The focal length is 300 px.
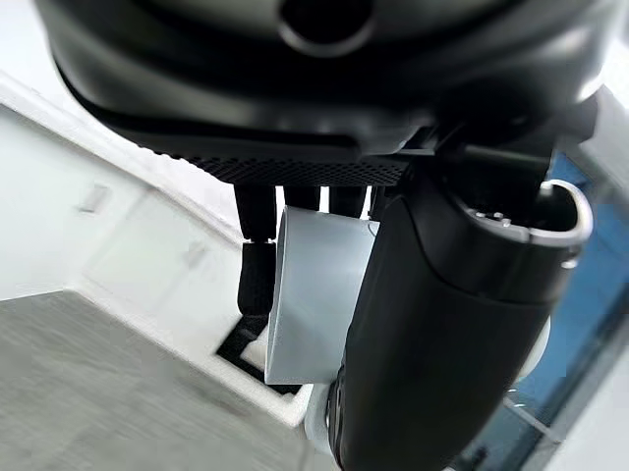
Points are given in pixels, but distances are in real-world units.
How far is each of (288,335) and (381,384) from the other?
4.9 centimetres

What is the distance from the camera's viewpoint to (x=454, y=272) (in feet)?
0.217

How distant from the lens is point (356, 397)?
3.67 inches

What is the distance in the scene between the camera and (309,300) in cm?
12.3

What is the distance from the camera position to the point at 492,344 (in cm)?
7.1

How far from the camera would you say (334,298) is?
4.88 inches

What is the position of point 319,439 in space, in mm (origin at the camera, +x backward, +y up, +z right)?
(-126, -81, -4)

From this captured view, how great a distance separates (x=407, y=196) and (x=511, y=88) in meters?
0.028

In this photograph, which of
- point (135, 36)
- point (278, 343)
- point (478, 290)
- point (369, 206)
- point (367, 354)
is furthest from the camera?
point (369, 206)

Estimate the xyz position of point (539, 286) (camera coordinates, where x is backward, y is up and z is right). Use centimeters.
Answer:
(-6.2, -0.8, 4.3)

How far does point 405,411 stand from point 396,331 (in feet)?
0.080

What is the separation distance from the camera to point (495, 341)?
0.230 feet

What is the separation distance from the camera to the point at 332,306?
0.124m

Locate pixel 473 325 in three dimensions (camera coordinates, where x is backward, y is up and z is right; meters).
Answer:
(-0.070, -0.018, 0.034)

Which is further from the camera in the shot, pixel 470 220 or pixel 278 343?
pixel 278 343

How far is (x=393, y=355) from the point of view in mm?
79

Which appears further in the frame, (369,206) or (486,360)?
(369,206)

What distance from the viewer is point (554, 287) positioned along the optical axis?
0.063m

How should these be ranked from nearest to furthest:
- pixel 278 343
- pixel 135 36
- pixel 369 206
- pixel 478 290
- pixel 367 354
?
1. pixel 135 36
2. pixel 478 290
3. pixel 367 354
4. pixel 278 343
5. pixel 369 206

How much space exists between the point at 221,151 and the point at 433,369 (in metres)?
0.074

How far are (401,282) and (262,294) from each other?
82 millimetres

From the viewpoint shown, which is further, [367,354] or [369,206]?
[369,206]

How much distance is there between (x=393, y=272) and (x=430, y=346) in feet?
0.067
